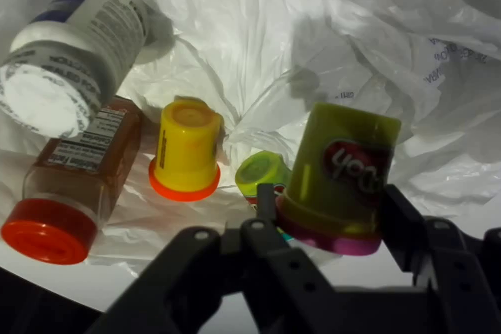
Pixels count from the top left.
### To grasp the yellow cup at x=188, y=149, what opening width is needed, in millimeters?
39 millimeters.

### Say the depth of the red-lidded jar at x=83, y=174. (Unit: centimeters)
20.7 centimeters.

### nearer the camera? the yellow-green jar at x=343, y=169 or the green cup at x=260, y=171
The yellow-green jar.

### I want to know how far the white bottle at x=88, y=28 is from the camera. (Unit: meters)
0.165 meters.

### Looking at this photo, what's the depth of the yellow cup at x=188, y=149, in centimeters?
23.3 centimeters.

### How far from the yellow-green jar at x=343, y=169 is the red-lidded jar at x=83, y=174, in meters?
0.148 meters.

